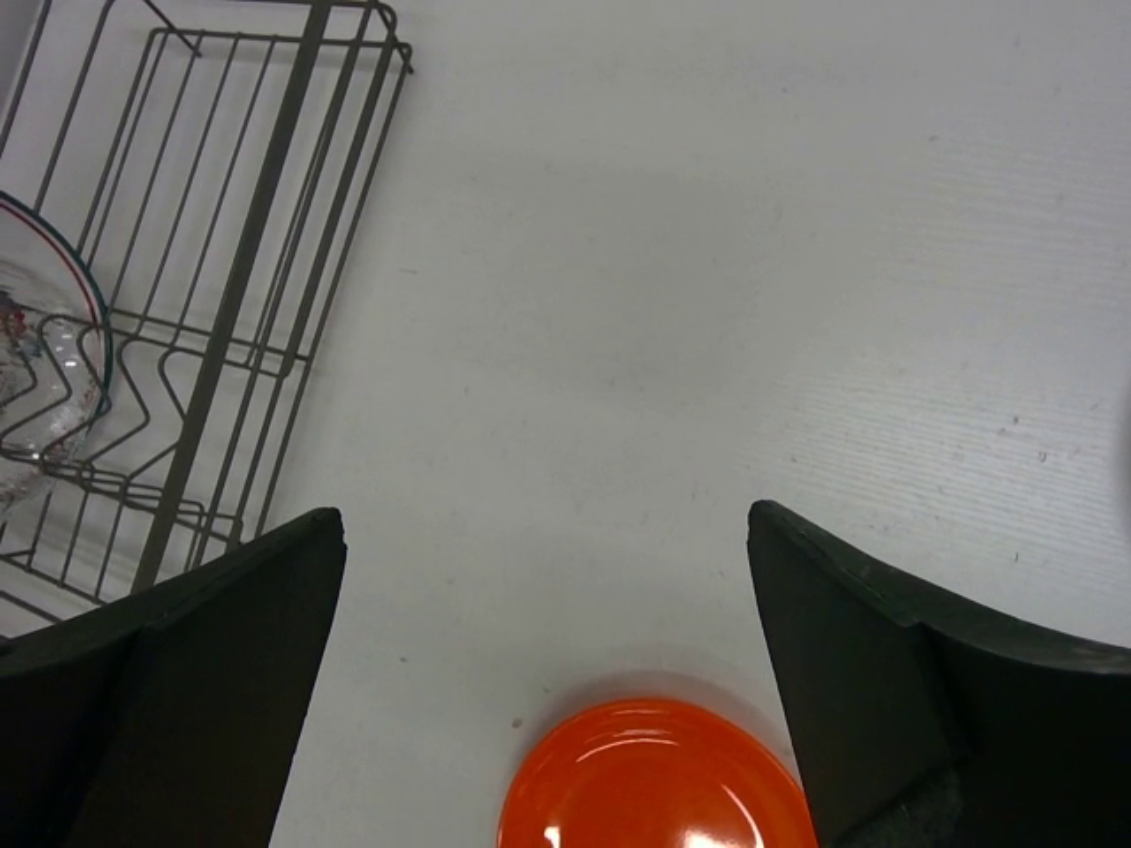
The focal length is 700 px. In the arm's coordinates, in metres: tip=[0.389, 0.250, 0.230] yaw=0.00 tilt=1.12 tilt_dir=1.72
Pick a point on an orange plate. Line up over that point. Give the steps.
Orange plate: pixel (649, 772)
Where the gripper would land: (680, 556)
Error right in the image ≈ -0.018 m
Error up in the image ≈ -0.098 m
Image right, in the arm's axes = (cos(yaw), sin(yaw)) = (cos(0.00), sin(0.00)) = (1.000, 0.000)
Image up, in the arm's axes = (-sin(yaw), cos(yaw)) = (0.000, 1.000)
Move = error right × image right + error up × image up = -0.018 × (1.000, 0.000) + (-0.098) × (0.000, 1.000) = (-0.018, -0.098) m
Target = tip + move = (0.389, 0.250) + (-0.018, -0.098) = (0.371, 0.152) m
Distance to move = √((-0.018)² + (-0.098)²) = 0.100 m
Lined up before moving (within 0.02 m)? 0.100 ≥ 0.02, so no
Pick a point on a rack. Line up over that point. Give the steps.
Rack: pixel (205, 168)
Where the gripper would land: (680, 556)
Error right in the image ≈ -0.299 m
Error up in the image ≈ 0.257 m
Image right, in the arm's axes = (cos(yaw), sin(yaw)) = (cos(0.00), sin(0.00)) = (1.000, 0.000)
Image up, in the arm's axes = (-sin(yaw), cos(yaw)) = (0.000, 1.000)
Move = error right × image right + error up × image up = -0.299 × (1.000, 0.000) + 0.257 × (0.000, 1.000) = (-0.299, 0.257) m
Target = tip + move = (0.389, 0.250) + (-0.299, 0.257) = (0.090, 0.507) m
Distance to move = √((-0.299)² + 0.257²) = 0.394 m
Lined up before moving (within 0.02 m)? 0.394 ≥ 0.02, so no
